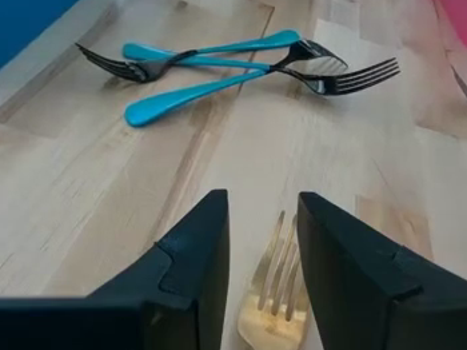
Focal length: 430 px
Q: What's the forward offset of the teal fork handle at [148, 108] from the fingertips along the tool axis?
1: 166 millimeters
2: 56 millimeters
3: 96 millimeters
A: 1: 166 millimeters
Q: To center the gripper on the gold fork at [272, 314], go left or right?
1: right
2: left
A: 1: right
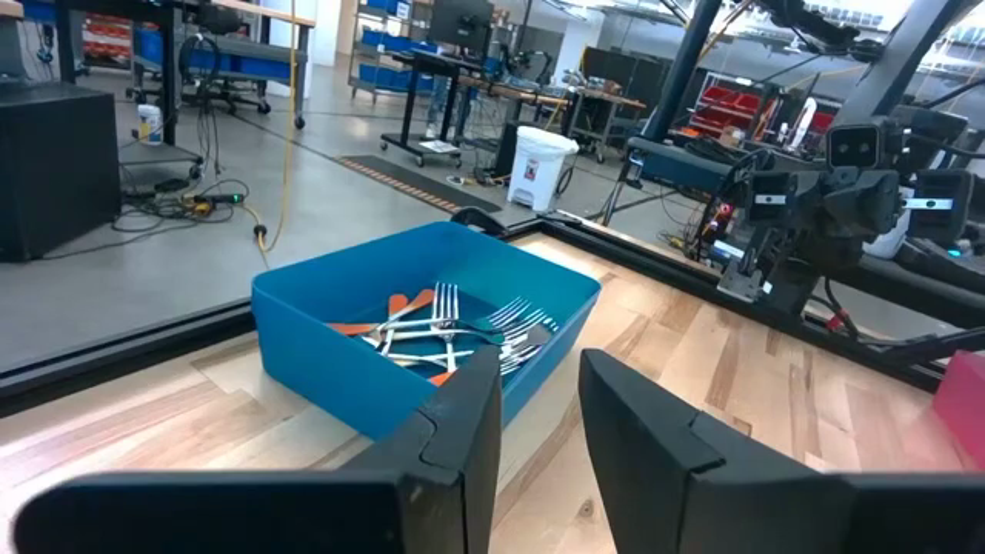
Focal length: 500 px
Q: What's the forward offset of the blue bin at [336, 287] from the fingertips along the tool axis?
1: 135 millimeters
2: 63 millimeters
3: 289 millimeters
4: 30 millimeters
A: 3: 289 millimeters
Q: To center the gripper on the blue bin at [336, 287], go left or right?
1: left
2: right
A: 1: left
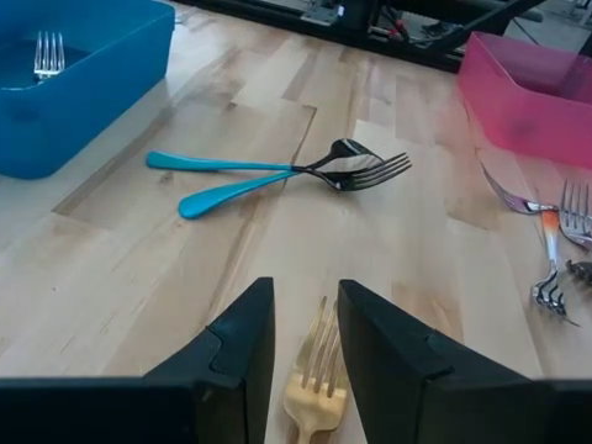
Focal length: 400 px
Q: What's the forward offset of the teal fork handle at [200, 202] from the fingertips along the tool axis?
1: 166 millimeters
2: 681 millimeters
3: 1379 millimeters
4: 336 millimeters
A: 1: 166 millimeters
Q: To center the gripper on the gold fork at [318, 384], go left or right?
1: right
2: left
A: 1: right
